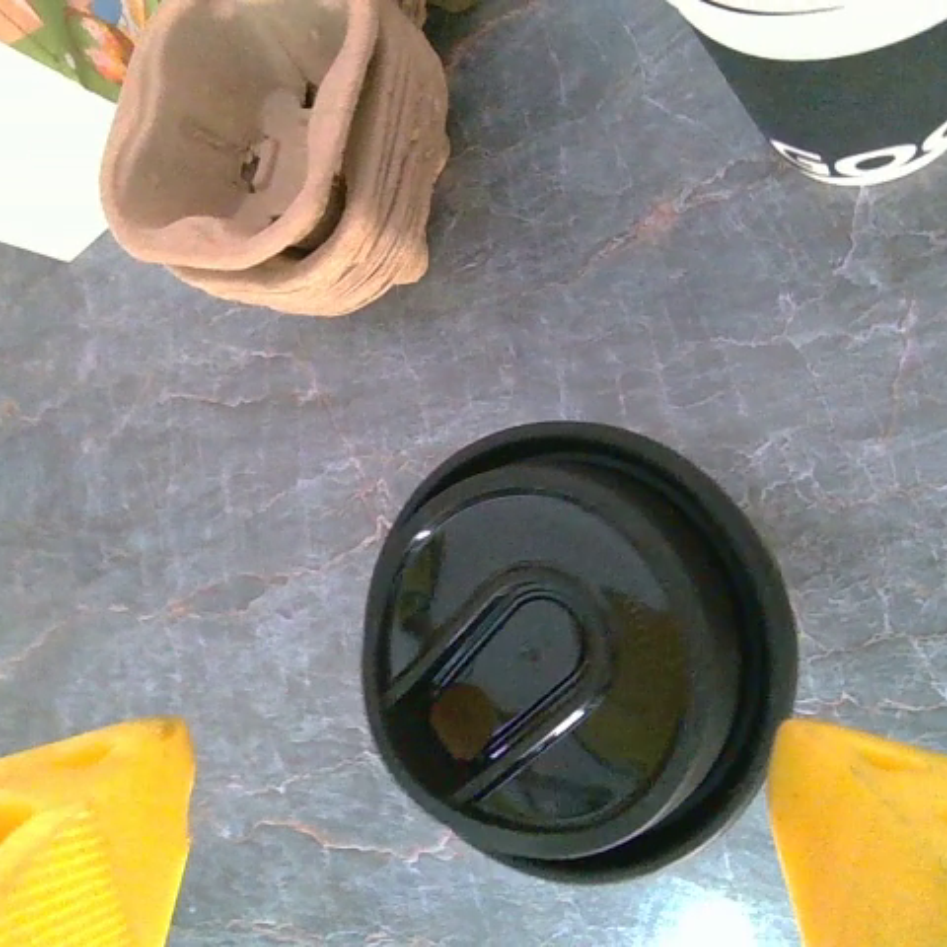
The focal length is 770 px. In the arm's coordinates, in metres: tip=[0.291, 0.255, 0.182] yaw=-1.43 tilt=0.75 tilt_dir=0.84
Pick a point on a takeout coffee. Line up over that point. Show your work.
Takeout coffee: at (577, 648)
Going straight down, the gripper lands at: (620, 693)
Gap right in the image: about -0.008 m
Gap up in the image: about 0.007 m
Image right, in the arm's axes = (cos(yaw), sin(yaw)) = (cos(-1.43), sin(-1.43)) = (0.140, -0.990)
Image up, in the arm's axes = (-sin(yaw), cos(yaw)) = (0.990, 0.140)
Move = gap right * image right + gap up * image up = -0.008 * (0.140, -0.990) + 0.007 * (0.990, 0.140) = (0.006, 0.009) m
New position = tip + move = (0.291, 0.255) + (0.006, 0.009) = (0.297, 0.264) m
Length of the move = sqrt(0.006^2 + 0.009^2) = 0.011 m
Lined up before the move (within 0.02 m)? 0.011 < 0.02, so yes
